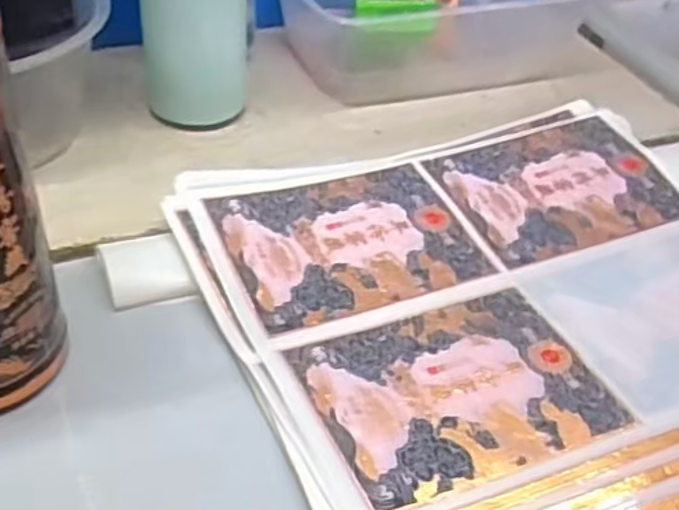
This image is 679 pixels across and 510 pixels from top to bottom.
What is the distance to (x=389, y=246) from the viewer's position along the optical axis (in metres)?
0.431

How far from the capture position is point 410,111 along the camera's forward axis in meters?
0.549

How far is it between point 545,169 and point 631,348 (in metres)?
0.146

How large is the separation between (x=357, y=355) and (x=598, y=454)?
113mm

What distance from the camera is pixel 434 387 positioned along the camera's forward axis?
1.187 ft

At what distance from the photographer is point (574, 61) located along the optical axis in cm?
61.6

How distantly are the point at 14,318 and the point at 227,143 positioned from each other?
22.0cm

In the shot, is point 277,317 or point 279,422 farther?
point 277,317

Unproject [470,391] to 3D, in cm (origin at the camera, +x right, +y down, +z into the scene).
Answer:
(6.0, 6.3, 36.3)

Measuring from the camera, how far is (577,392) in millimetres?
370

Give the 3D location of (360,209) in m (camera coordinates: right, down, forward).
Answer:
(0.011, -0.025, 0.449)

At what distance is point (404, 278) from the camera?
16.34 inches

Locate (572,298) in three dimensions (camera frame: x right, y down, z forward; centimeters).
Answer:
(12.0, 2.3, 41.5)

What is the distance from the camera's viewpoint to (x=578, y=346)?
39.1 centimetres

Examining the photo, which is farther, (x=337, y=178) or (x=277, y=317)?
(x=337, y=178)

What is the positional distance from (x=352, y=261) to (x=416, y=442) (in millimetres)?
117

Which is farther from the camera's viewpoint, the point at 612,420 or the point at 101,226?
the point at 101,226

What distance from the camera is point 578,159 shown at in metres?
0.508

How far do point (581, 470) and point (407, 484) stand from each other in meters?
0.076

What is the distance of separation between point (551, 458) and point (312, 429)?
103mm

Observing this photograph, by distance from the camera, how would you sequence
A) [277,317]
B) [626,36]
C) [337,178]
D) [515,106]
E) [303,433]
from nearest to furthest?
[303,433] → [277,317] → [337,178] → [515,106] → [626,36]

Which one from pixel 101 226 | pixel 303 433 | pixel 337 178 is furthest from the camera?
pixel 337 178

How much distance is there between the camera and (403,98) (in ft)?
1.852
